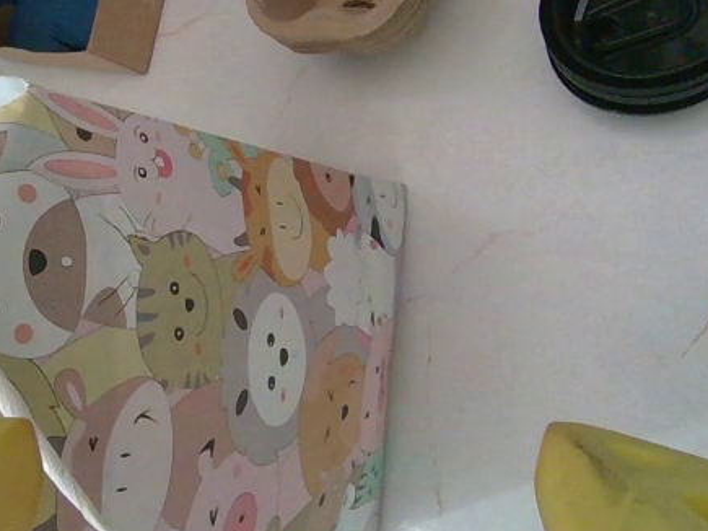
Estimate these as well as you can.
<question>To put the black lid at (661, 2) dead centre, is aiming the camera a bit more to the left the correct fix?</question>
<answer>no</answer>
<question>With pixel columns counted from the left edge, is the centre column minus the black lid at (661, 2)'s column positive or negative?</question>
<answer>negative</answer>
